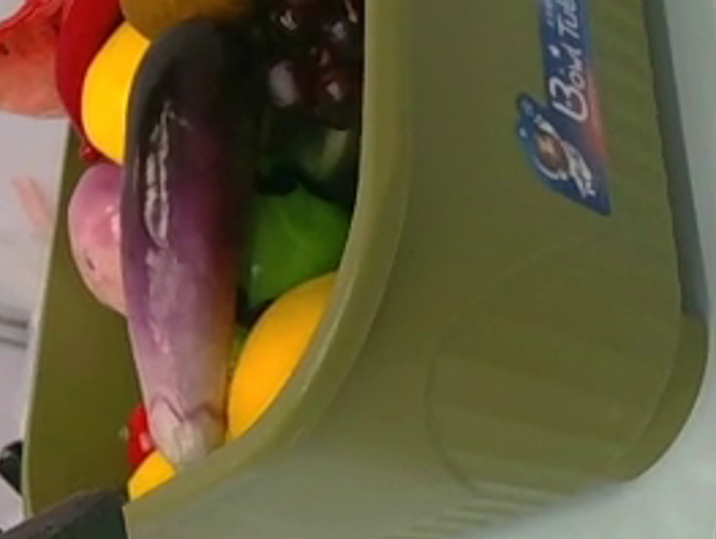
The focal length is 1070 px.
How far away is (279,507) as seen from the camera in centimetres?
32.5

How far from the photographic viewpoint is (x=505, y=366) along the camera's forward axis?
10.89 inches

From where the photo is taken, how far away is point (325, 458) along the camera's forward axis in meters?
0.279

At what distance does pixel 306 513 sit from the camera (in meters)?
0.332

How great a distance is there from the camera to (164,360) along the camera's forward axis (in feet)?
1.026

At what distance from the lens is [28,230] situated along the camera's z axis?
0.996 metres
